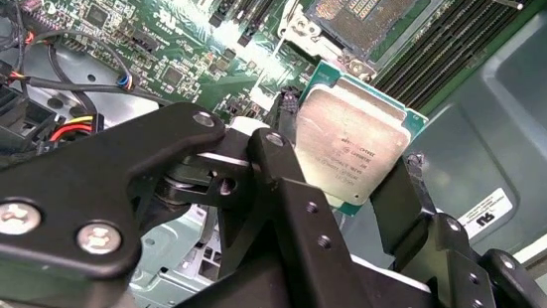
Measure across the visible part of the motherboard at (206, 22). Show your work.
Physical span: about 32.2 cm
Opposite edges: (25, 22), (524, 22)
Apparent span = 524 - 25 = 499 px
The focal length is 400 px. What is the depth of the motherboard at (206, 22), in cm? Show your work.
Distance = focal length * physical span / apparent span = 400 * 32.2 / 499 = 25.8 cm
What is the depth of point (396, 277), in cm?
9.5
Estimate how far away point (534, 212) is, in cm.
17.7
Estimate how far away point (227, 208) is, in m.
0.11
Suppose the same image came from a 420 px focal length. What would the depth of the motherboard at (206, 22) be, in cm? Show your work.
Distance = focal length * physical span / apparent span = 420 * 32.2 / 499 = 27.1 cm
